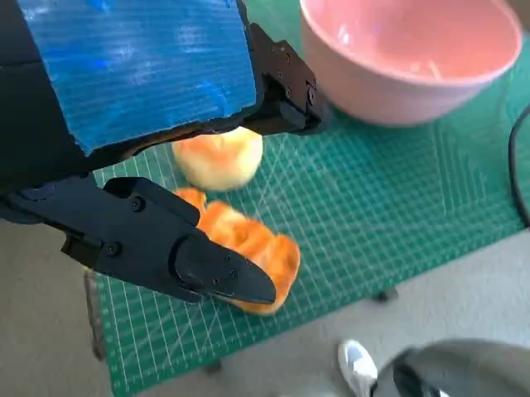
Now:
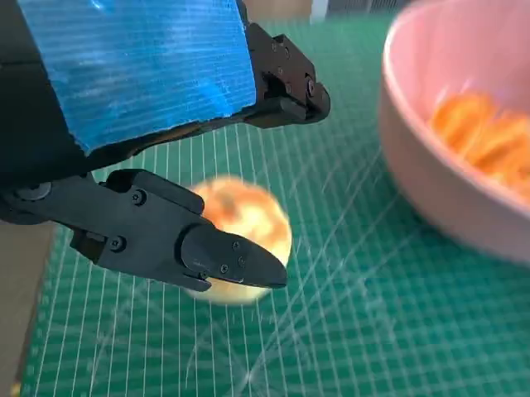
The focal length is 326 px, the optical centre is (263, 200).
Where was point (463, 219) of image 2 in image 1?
[364, 97]
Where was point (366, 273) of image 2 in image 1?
[313, 155]
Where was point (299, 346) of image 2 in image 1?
[279, 203]
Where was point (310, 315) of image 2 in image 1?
[282, 185]
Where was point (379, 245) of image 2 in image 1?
[319, 138]
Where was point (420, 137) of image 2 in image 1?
[331, 47]
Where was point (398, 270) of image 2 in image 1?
[334, 151]
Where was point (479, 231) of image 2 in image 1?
[374, 103]
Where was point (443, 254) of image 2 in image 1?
[360, 137]
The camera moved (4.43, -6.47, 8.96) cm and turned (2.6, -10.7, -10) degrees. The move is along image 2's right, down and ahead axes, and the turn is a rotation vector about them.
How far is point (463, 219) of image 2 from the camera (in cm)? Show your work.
In image 1: (364, 97)
Lens distortion: small
Without the rotation = (364, 97) rotated by (-2.6, 10.7, 10) degrees = (451, 131)
Shift in y = 131 - 219 = -88 px
Pixels from centre = 131 - 200 = -69 px
Depth = (focal length * move down - pixels from centre * move ahead) / shift = (326 * (-6.47) - (-69) * 8.96) / (-88) = (-2109.22 - (-618.24)) / (-88) = -1490.98 / (-88) = 16.9 cm
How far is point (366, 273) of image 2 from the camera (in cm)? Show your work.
In image 1: (313, 155)
Lens distortion: small
Without the rotation = (313, 155) rotated by (-2.6, 10.7, 10) degrees = (383, 183)
Shift in y = 183 - 273 = -90 px
Pixels from centre = 183 - 200 = -17 px
Depth = (focal length * move down - pixels from centre * move ahead) / shift = (326 * (-6.47) - (-17) * 8.96) / (-90) = (-2109.22 - (-152.32)) / (-90) = -1956.9 / (-90) = 21.7 cm
